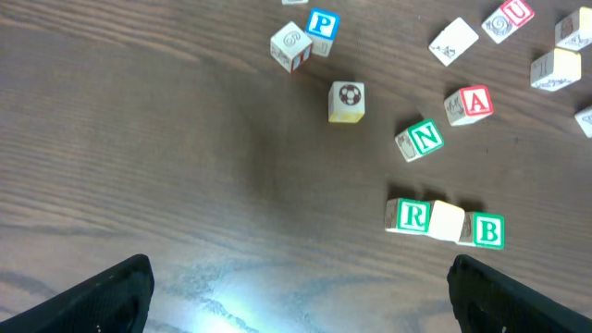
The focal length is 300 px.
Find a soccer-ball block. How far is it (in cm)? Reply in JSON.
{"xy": [346, 92], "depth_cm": 28.4}
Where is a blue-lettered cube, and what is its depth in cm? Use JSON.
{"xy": [324, 19], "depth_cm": 29.6}
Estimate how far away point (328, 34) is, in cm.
29.4
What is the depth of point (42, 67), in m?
0.295
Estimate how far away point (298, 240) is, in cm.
28.5
